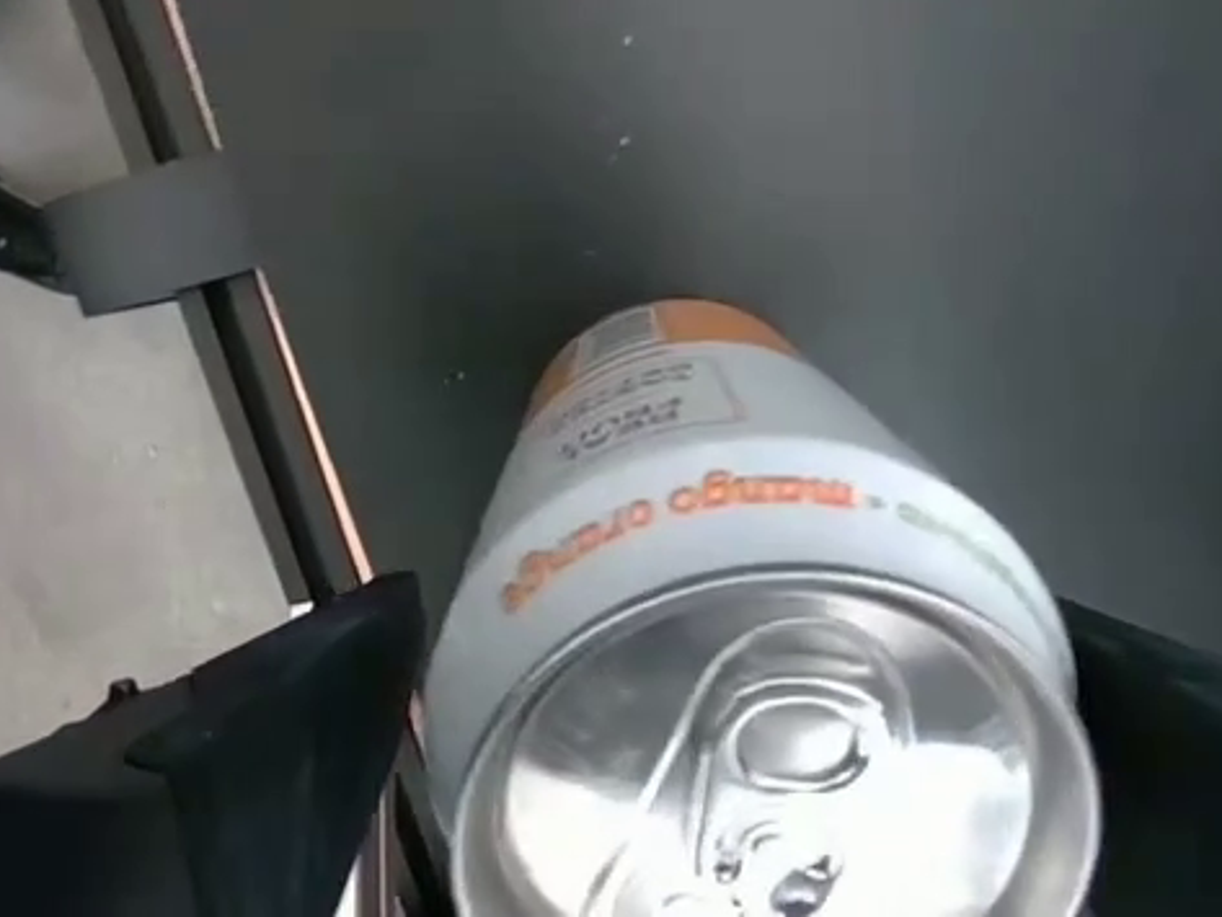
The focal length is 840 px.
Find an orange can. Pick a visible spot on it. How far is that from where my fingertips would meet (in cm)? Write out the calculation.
Where the fingertips would meet: at (704, 598), depth ≈ 10.9 cm
Orange can: at (750, 672), depth ≈ 7.5 cm
Forward = object depth − fingertip depth = 7.5 − 10.9 = -3.4 cm
Right of the fingertips ≈ 0.1 cm
Down from the fingertips ≈ 0.1 cm
Straight-line distance = √(forward² + right² + down²) = √((-3.4)² + 0.1² + 0.1²) = 3.4 cm
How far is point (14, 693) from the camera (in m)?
1.214
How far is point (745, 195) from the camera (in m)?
0.182
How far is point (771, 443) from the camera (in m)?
0.079
